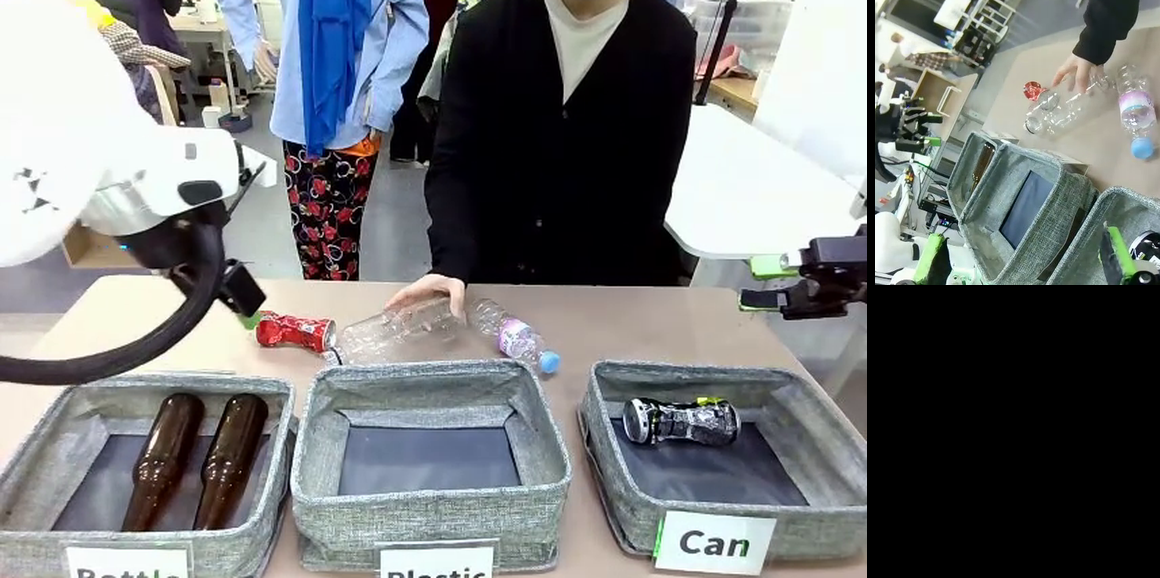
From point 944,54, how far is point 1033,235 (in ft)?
16.025

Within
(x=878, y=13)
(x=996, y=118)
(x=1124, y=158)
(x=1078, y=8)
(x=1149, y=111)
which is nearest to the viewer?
(x=1149, y=111)

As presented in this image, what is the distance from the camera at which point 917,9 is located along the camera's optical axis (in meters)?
4.923

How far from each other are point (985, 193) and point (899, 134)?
0.809 feet

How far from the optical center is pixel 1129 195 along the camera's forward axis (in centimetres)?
30.3

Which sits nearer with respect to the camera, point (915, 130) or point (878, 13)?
point (915, 130)

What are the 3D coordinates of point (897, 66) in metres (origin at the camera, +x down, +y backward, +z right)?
(-1.340, -4.490, -2.061)

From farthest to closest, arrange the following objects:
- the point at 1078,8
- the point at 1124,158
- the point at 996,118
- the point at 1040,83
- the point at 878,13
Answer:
the point at 878,13 → the point at 1078,8 → the point at 996,118 → the point at 1040,83 → the point at 1124,158

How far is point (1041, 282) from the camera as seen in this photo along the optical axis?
40.8 cm

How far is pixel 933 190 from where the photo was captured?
7.567ft

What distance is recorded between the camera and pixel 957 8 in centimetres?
494.0

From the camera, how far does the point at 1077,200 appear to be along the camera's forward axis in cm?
41.9

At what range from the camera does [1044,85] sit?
0.786 metres

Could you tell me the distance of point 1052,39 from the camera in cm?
342.6

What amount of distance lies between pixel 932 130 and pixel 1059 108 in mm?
2142

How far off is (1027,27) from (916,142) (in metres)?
4.321

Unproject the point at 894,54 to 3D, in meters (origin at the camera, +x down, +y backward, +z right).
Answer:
(-1.614, -4.639, -2.195)

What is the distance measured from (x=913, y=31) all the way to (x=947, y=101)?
10.947 ft

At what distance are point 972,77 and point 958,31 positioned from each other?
334.7 cm

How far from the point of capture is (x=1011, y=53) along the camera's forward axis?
446.7 cm

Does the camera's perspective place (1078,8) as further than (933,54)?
No

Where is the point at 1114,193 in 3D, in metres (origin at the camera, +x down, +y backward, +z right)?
(0.060, -0.320, 0.116)

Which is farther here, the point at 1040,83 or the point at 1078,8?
the point at 1078,8
